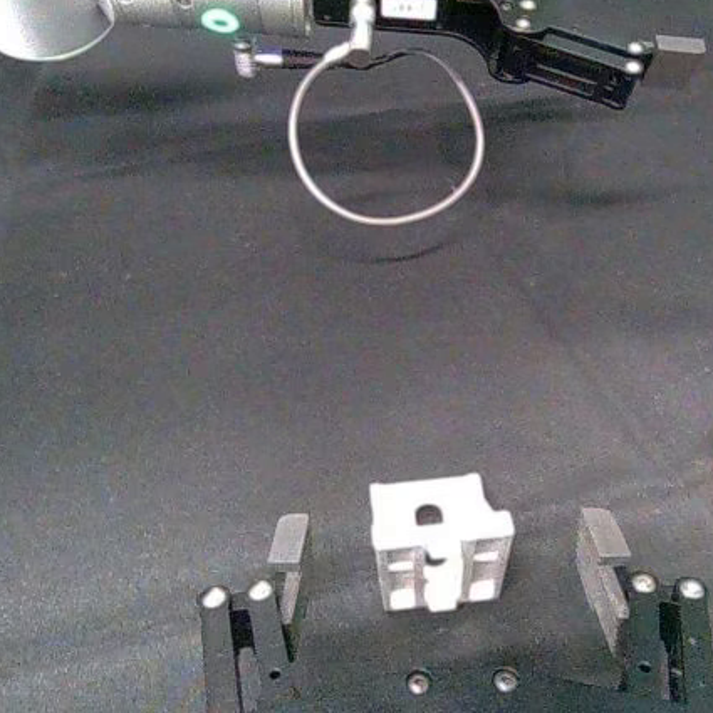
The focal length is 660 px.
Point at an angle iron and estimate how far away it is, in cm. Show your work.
Position in the image: (442, 544)
Endpoints: (374, 551), (512, 537)
Size in the image = sqrt((512 - 374)**2 + (551 - 537)**2) = 139 px
Actual size ~ 3.5 cm
Depth = focal length * actual size / size in the image = 660 * 3.5 / 139 = 16.6 cm
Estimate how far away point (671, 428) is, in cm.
23.3
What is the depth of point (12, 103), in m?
0.80
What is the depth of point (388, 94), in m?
0.42
